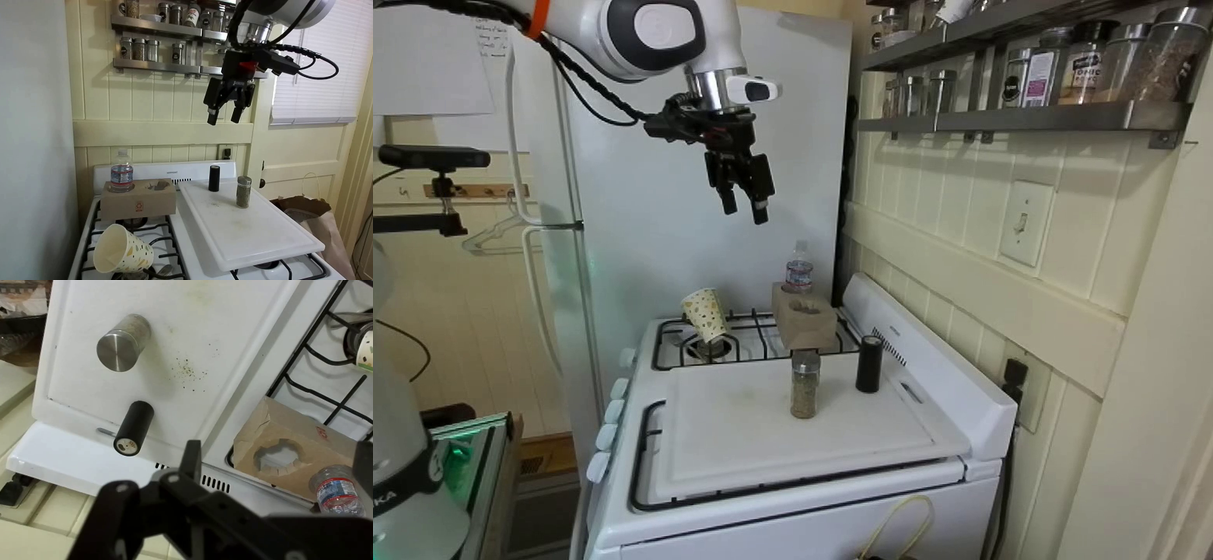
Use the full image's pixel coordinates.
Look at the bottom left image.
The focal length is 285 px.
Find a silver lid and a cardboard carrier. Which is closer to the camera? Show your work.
Silver lid: pixel (116, 352), depth ≈ 32.1 cm
Cardboard carrier: pixel (309, 447), depth ≈ 44.3 cm
Comparison: 32.1 < 44.3
Answer: silver lid
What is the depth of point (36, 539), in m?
0.42
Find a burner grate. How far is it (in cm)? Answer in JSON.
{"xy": [340, 406], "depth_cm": 50.2}
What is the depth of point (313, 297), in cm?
42.2
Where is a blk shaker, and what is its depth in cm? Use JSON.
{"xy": [136, 424], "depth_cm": 41.9}
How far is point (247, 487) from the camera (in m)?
0.62
